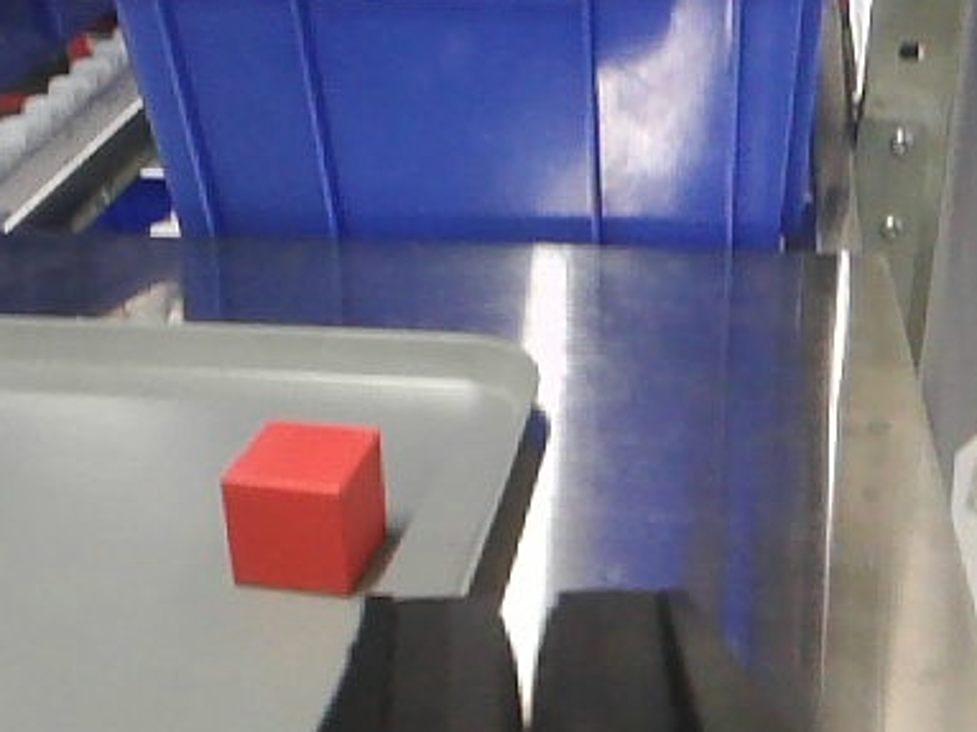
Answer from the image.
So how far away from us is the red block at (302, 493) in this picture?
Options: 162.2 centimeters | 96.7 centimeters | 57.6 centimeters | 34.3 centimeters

34.3 centimeters

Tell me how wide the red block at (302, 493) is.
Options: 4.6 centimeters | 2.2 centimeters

4.6 centimeters

